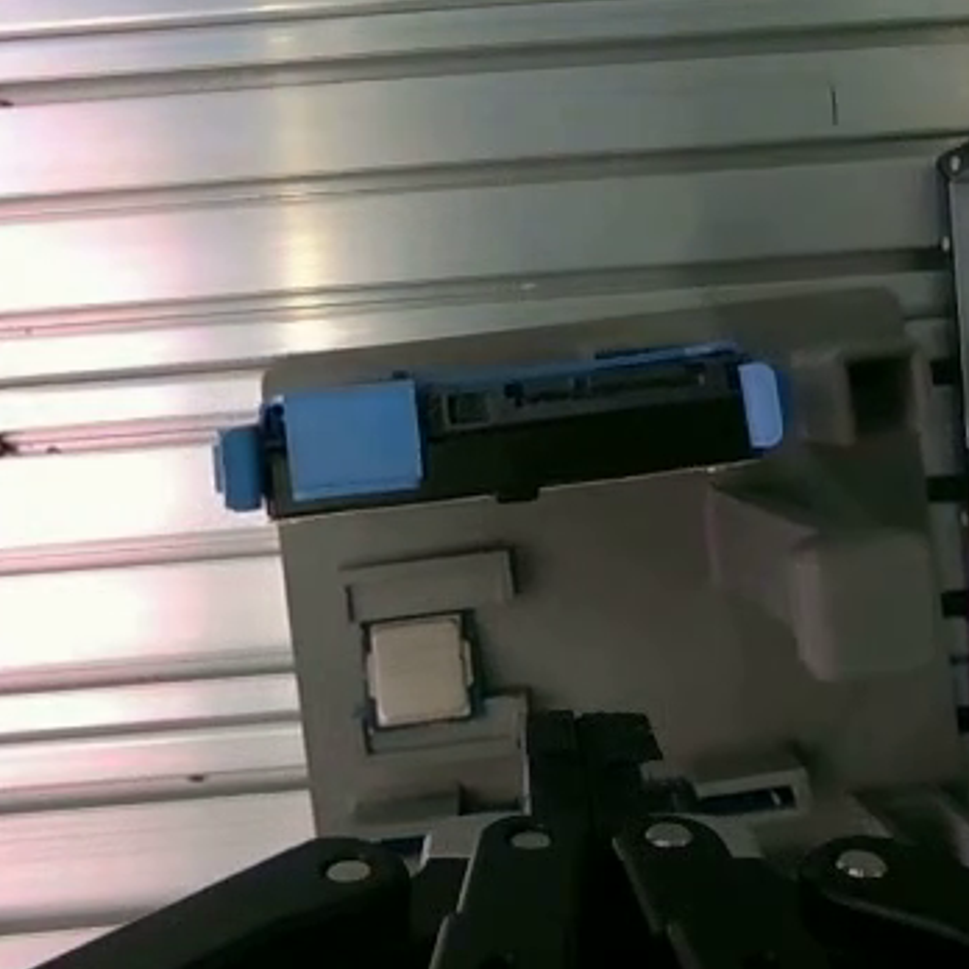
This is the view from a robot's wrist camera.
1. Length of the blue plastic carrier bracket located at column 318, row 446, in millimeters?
109
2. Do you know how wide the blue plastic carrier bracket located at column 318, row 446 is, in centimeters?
2.6
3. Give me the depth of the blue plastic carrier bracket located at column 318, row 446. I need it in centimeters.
21.6
